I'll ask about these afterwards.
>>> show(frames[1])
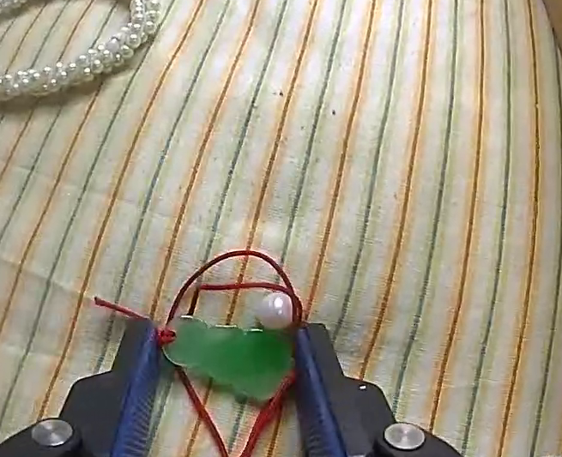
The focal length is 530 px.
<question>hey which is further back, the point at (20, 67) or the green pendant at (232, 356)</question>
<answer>the point at (20, 67)</answer>
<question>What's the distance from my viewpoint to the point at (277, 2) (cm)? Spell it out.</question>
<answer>sixteen centimetres</answer>
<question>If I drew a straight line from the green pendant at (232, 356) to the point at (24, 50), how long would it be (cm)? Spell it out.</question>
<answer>twelve centimetres</answer>
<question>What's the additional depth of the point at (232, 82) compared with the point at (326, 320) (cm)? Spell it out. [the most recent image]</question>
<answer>two centimetres</answer>
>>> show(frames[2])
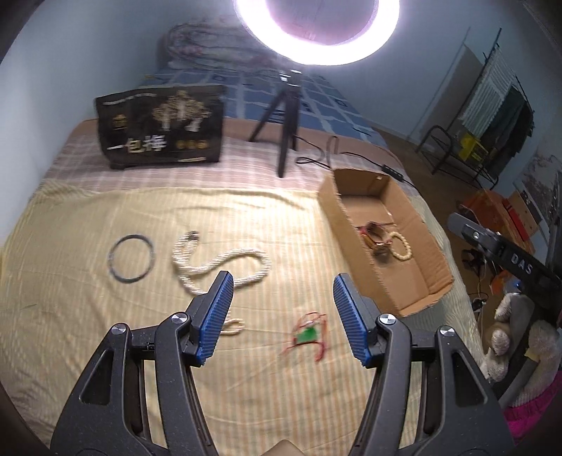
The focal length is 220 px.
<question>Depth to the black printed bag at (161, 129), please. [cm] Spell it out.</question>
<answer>thirty centimetres</answer>
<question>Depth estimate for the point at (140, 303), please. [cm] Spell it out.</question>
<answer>twenty centimetres</answer>
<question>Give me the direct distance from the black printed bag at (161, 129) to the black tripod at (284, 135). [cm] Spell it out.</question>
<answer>twenty-two centimetres</answer>
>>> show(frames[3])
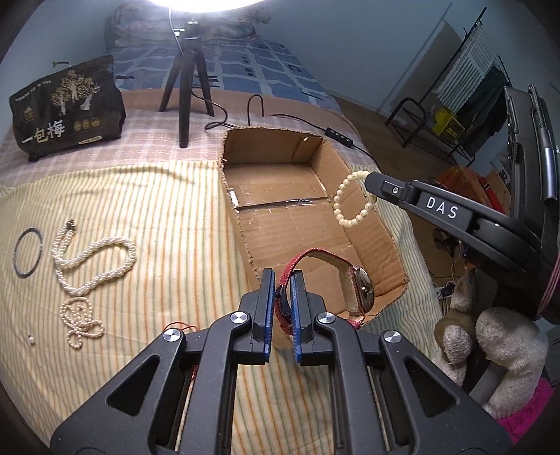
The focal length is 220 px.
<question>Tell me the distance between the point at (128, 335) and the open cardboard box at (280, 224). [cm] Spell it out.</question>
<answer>twenty-two centimetres</answer>
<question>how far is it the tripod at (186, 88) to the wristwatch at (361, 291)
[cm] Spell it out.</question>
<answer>thirty-four centimetres</answer>
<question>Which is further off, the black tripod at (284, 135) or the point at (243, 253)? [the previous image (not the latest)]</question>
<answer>the black tripod at (284, 135)</answer>
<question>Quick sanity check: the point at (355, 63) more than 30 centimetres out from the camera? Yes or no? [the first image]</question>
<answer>no</answer>
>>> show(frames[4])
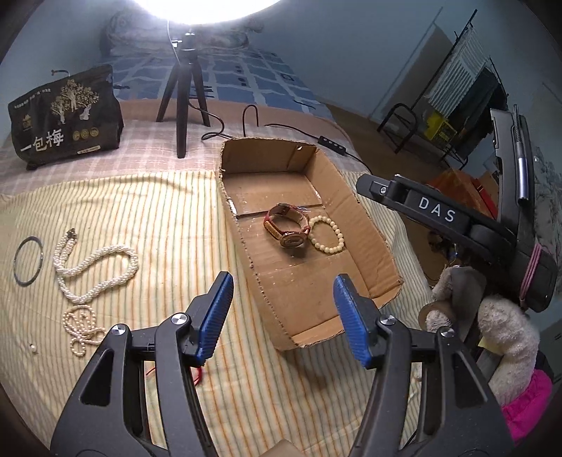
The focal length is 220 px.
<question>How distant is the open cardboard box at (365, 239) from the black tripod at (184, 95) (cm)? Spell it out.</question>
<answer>thirty-four centimetres</answer>
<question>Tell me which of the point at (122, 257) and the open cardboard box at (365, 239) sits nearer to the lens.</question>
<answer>the point at (122, 257)</answer>
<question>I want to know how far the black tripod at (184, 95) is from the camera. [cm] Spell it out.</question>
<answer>twenty-seven centimetres</answer>
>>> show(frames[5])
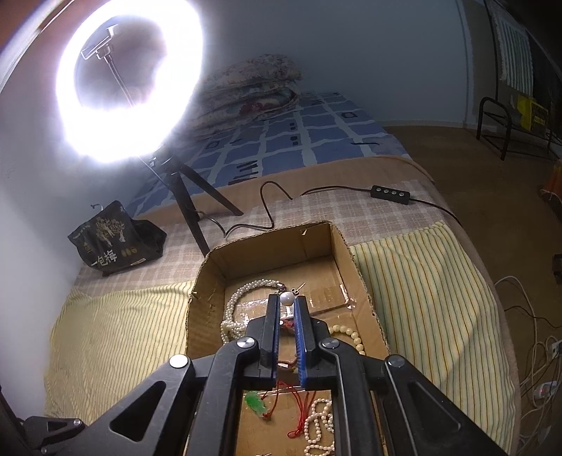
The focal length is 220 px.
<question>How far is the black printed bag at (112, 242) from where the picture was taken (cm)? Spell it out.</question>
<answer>thirty-five centimetres</answer>
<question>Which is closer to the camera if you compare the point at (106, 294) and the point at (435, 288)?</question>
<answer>the point at (435, 288)</answer>
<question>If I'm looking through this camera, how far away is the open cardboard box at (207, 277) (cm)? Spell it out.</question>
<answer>twenty-six centimetres</answer>
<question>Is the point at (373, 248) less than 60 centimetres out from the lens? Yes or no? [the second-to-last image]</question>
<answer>yes</answer>
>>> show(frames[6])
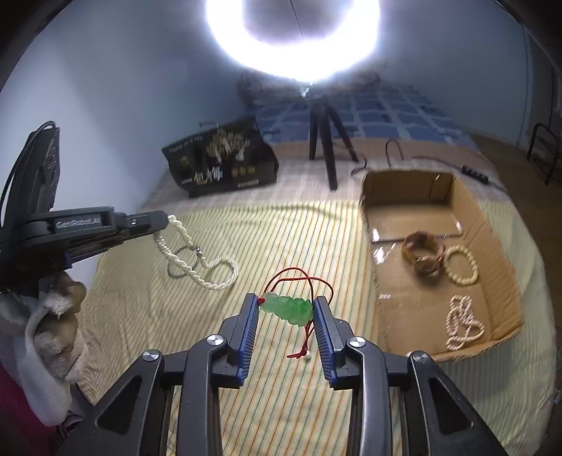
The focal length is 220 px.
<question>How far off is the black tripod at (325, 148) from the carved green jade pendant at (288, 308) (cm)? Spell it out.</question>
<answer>thirty-three centimetres</answer>
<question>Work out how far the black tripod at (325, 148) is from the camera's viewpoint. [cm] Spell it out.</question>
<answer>thirty-six centimetres</answer>
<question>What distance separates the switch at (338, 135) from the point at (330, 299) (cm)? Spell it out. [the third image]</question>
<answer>thirty-seven centimetres</answer>
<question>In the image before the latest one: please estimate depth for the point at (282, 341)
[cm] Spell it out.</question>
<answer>twenty-two centimetres</answer>
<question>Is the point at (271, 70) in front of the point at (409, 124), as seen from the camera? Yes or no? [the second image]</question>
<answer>yes</answer>
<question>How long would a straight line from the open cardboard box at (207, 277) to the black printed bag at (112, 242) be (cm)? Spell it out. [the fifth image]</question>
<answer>twenty-eight centimetres</answer>
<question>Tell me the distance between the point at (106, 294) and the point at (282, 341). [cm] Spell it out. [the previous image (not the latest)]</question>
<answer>forty-one centimetres</answer>
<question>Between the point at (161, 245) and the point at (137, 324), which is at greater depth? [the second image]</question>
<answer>the point at (161, 245)</answer>
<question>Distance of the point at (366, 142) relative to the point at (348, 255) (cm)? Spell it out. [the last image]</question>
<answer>thirty-five centimetres</answer>
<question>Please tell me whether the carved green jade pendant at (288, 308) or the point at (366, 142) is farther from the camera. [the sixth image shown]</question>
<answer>the point at (366, 142)</answer>
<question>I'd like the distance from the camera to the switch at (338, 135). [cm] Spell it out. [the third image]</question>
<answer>forty-five centimetres</answer>
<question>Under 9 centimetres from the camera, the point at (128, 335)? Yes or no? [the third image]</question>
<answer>no</answer>
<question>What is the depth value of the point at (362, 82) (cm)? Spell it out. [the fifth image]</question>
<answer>one hundred eight centimetres</answer>
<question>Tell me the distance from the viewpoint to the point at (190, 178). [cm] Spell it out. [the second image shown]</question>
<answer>thirty-five centimetres</answer>
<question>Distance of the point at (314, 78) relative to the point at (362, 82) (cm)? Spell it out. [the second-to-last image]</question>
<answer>thirty-three centimetres</answer>
